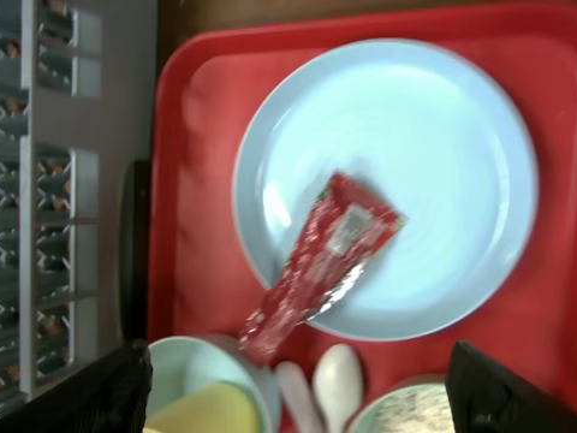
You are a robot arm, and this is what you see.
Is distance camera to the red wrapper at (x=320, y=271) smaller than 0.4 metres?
yes
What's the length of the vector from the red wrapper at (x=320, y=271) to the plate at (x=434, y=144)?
0.107 metres
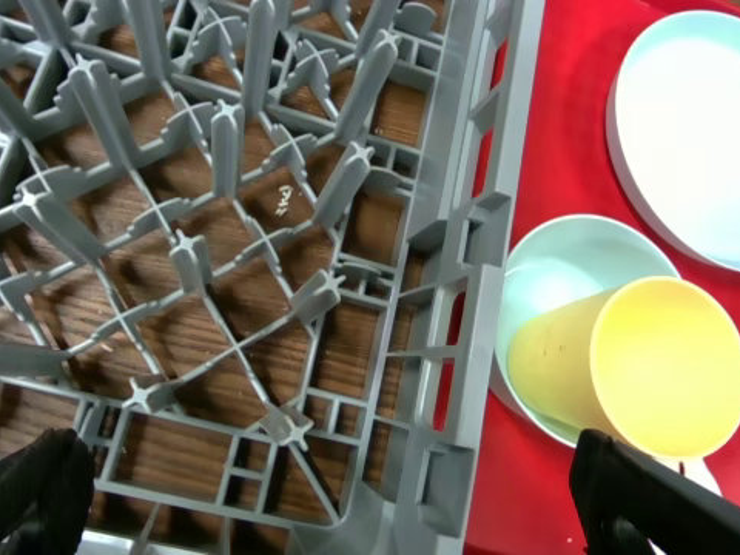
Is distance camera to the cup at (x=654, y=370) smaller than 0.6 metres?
yes
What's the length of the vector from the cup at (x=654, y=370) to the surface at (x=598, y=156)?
0.154 metres
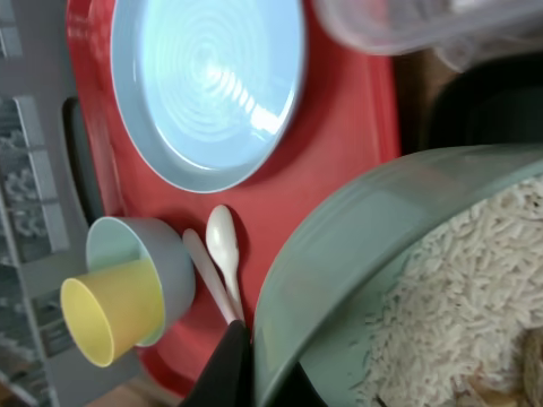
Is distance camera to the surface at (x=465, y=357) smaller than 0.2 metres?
yes
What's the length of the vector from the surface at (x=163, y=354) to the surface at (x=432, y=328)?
0.345 metres
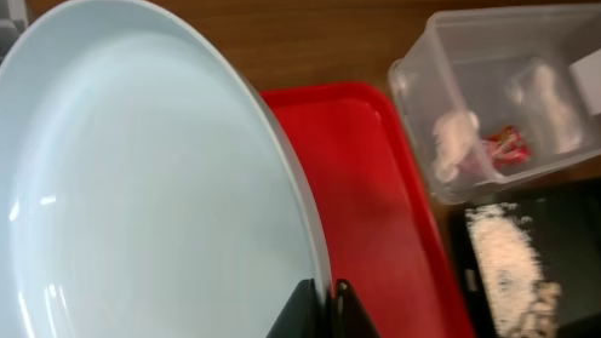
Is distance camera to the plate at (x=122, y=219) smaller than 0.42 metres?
yes
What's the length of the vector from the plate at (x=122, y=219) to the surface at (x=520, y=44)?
0.538 metres
